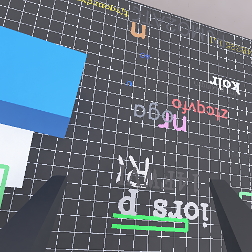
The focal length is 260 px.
How far are the block at (28, 82) and the surface at (149, 69) from each other?

~11.1 centimetres

How long would a straight line from the surface at (183, 71) to the surface at (153, 208) be?

The distance is about 12.0 centimetres.

Roughly how far is the surface at (173, 165) from the surface at (86, 131) in the actual scene?

About 7.1 centimetres, straight-line.

